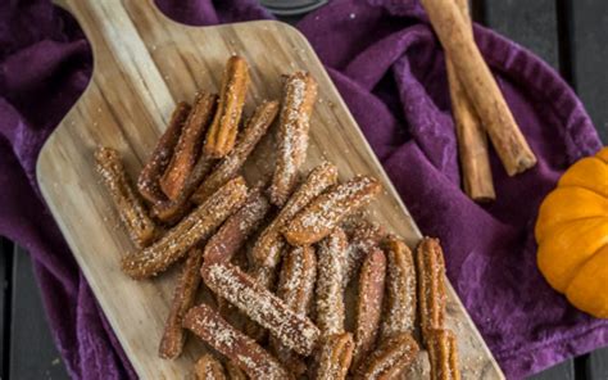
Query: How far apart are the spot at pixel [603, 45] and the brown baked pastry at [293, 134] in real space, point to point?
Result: 22.9 cm
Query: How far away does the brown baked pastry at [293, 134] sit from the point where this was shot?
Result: 88.5 cm
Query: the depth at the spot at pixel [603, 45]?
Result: 97.5 cm
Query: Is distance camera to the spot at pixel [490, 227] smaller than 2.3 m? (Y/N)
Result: Y
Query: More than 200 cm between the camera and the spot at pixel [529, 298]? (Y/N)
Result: N
